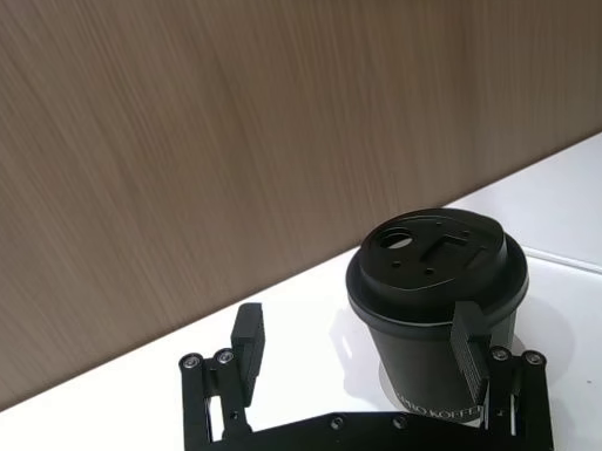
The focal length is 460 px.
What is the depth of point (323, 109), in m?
0.37
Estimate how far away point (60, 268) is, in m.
0.31
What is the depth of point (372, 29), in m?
0.37
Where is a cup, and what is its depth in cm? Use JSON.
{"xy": [427, 343], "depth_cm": 19.5}
